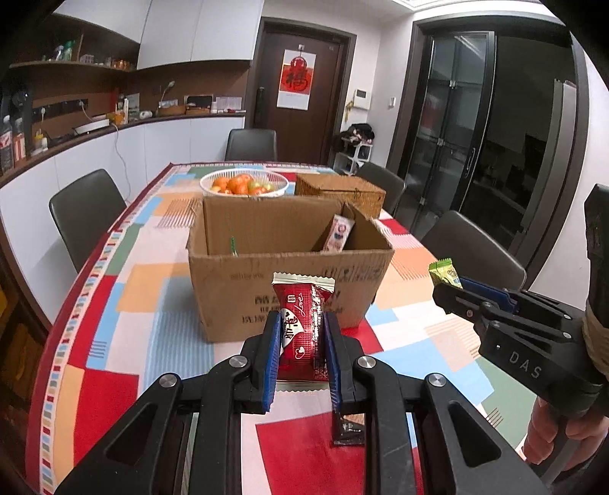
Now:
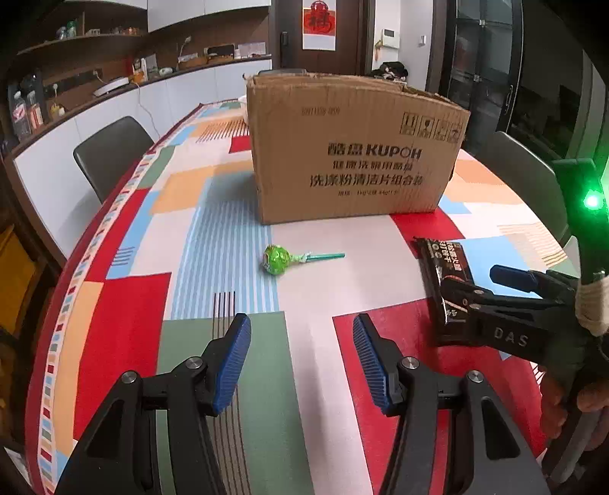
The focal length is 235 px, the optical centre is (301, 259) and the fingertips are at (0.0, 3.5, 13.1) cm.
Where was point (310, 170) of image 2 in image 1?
[241, 313]
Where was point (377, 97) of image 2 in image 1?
[296, 261]
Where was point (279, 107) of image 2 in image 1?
[212, 274]
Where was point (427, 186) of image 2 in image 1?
[348, 312]
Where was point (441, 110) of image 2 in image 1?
[361, 258]
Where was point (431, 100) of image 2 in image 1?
[351, 253]
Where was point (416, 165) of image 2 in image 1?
[335, 302]
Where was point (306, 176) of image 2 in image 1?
[239, 317]
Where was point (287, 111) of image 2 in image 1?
[219, 277]
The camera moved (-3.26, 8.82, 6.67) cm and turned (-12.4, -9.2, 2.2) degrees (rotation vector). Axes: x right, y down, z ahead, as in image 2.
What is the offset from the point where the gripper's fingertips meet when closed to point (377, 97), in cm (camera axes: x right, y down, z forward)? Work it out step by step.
Same point in image 1: (296, 261)
Lens distortion: too large to triangulate
Depth ≈ 15.5 cm
Right of the camera ≈ 6.3 cm
Down from the camera ≈ -13.6 cm
Offset = (right, down, depth) − fingertips = (6.3, -13.6, 15.5) − (0.0, 3.5, 13.1) = (6.3, -17.1, 2.4) cm
Between the fingers? no
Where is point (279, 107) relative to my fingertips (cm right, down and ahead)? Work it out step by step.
Same point in image 1: (212, 274)
Lens distortion: too large to triangulate
Depth ≈ 15.6 cm
Right of the camera ≈ -1.8 cm
Down from the camera ≈ -11.9 cm
Offset = (right, down, depth) − fingertips = (-1.8, -11.9, 15.6) − (0.0, 3.5, 13.1) = (-1.8, -15.4, 2.5) cm
Between the fingers? no
